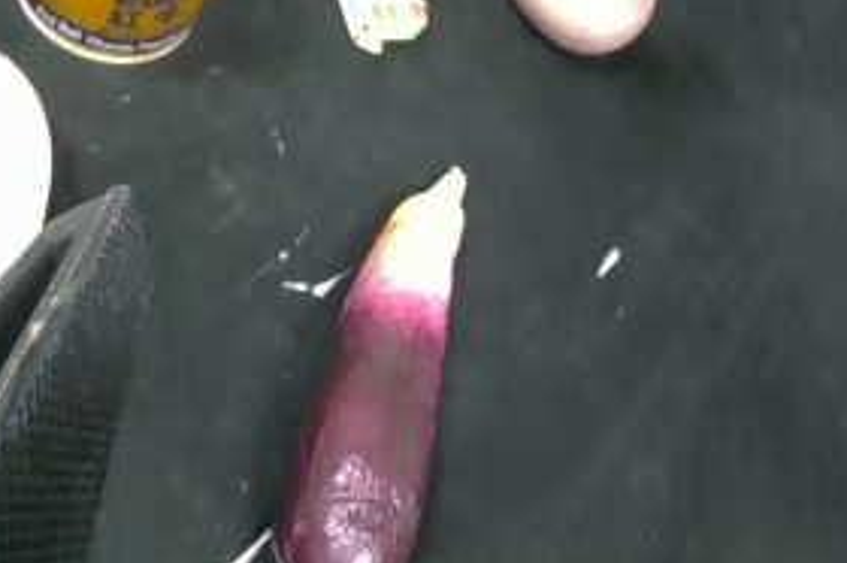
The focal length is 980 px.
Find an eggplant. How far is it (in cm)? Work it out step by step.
Position in the image: (355, 503)
Endpoints: (324, 379), (436, 409)
Apparent size = √((436 - 324)² + (409 - 379)²) = 116 px
True size ≈ 3.5 cm
Distance from the camera = focal length × true size / apparent size = 980 × 3.5 / 116 = 29.6 cm
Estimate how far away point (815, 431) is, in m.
0.418
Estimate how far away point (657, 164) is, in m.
0.440
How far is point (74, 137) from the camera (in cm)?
31.8
